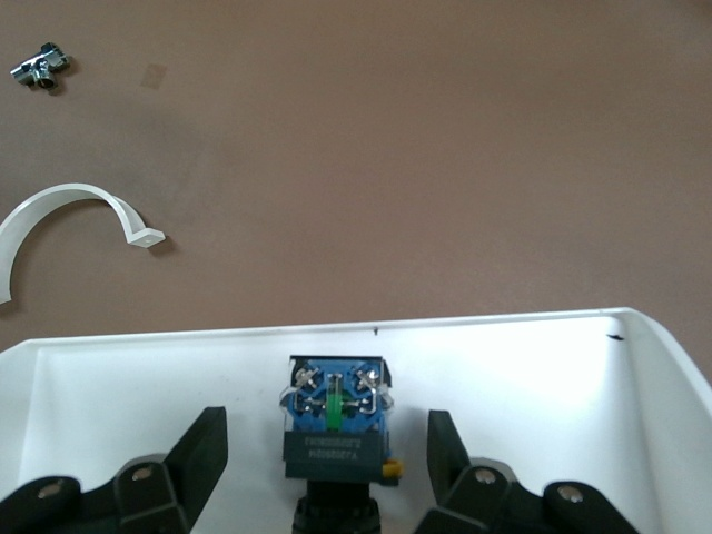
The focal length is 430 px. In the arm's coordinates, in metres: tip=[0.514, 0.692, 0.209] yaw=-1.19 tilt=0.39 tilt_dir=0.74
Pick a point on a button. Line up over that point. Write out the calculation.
Button: pixel (334, 422)
Going straight down, the gripper lands at: (330, 425)
Gap right in the picture ≈ 0.006 m
Gap up in the picture ≈ 0.003 m
Picture right, in the arm's axes = (cos(yaw), sin(yaw)) = (cos(-1.19), sin(-1.19)) = (0.372, -0.928)
Picture up, in the arm's axes = (-sin(yaw), cos(yaw)) = (0.928, 0.372)
Move = gap right × picture right + gap up × picture up = 0.006 × (0.372, -0.928) + 0.003 × (0.928, 0.372) = (0.005, -0.004) m
New position = tip + move = (0.514, 0.692) + (0.005, -0.004) = (0.519, 0.688) m
Distance to move = √(0.005² + (-0.004)²) = 0.006 m
Lined up before the move (within 0.02 m)? 0.006 < 0.02, so yes
